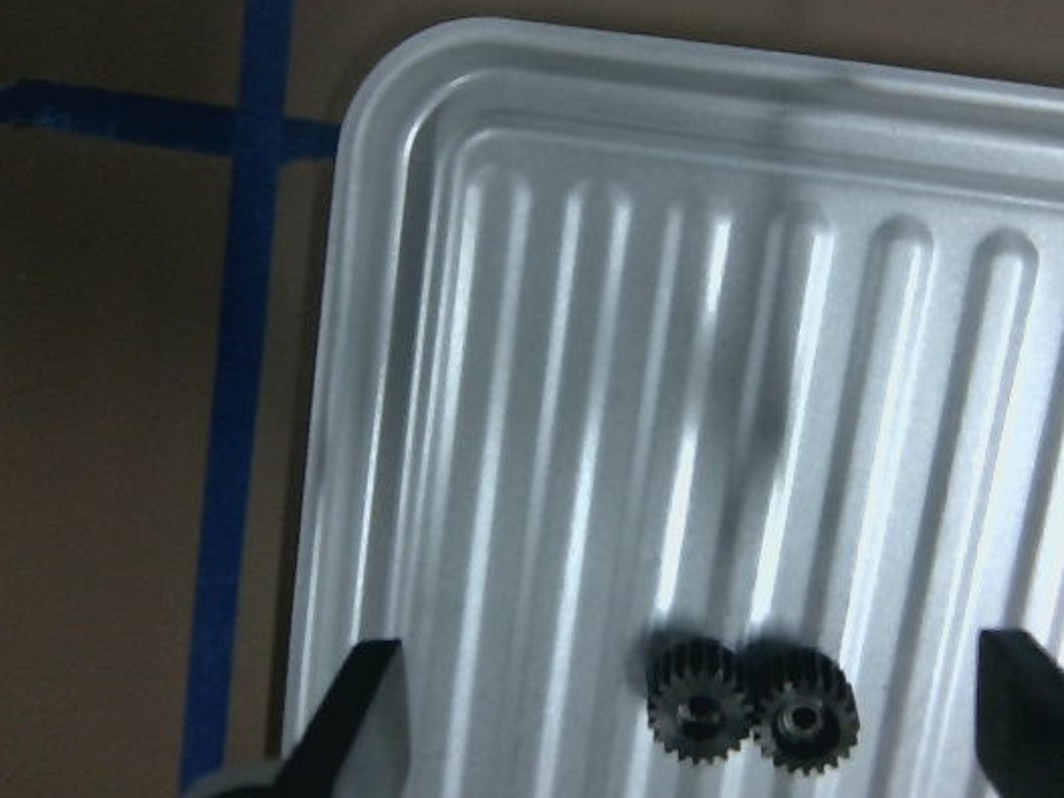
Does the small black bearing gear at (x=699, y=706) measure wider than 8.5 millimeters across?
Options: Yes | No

Yes

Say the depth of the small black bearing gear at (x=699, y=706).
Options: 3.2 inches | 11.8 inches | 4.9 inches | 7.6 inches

7.6 inches

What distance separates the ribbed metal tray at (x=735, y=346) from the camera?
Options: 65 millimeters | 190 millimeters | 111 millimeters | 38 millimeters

190 millimeters

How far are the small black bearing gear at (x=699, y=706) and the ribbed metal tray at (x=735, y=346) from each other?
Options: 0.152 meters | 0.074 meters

0.074 meters

